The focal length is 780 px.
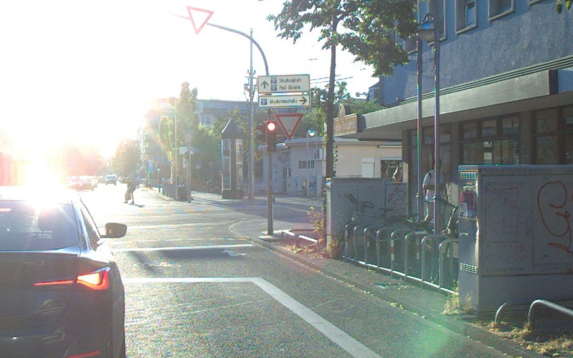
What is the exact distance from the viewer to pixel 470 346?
7.55 meters

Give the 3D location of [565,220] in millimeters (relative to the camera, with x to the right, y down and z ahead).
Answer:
(3229, 457, 9192)

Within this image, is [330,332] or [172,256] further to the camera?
[172,256]

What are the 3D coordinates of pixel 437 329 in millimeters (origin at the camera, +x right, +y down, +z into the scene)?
(1596, 1531, 8366)

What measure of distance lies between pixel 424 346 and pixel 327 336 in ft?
3.11

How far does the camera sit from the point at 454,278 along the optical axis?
36.6 feet

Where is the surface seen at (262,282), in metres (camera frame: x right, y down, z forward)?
(-0.37, 1.52, 11.94)

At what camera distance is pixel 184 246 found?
18.2 meters

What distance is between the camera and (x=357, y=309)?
9.50 meters

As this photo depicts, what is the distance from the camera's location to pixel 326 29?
15858 millimetres

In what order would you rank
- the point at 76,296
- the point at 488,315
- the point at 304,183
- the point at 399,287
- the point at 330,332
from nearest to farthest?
the point at 76,296 → the point at 330,332 → the point at 488,315 → the point at 399,287 → the point at 304,183

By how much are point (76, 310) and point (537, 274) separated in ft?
20.2

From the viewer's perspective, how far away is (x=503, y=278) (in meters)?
8.99

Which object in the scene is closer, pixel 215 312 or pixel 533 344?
pixel 533 344

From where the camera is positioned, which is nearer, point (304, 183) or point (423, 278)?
point (423, 278)

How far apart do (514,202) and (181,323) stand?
158 inches

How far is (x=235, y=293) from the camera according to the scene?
1070 cm

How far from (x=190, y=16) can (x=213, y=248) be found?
6.85m

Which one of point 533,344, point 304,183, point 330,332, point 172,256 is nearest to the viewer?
point 533,344

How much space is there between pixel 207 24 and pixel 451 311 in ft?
47.0

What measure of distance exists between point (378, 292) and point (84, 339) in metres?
6.94

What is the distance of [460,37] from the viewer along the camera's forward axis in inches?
813

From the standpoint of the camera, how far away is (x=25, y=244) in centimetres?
466
